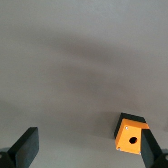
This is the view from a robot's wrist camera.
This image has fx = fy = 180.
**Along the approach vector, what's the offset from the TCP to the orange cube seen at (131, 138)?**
about 28.2 cm

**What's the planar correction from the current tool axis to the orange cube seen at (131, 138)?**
right: 9.0 cm / down: 15.7 cm

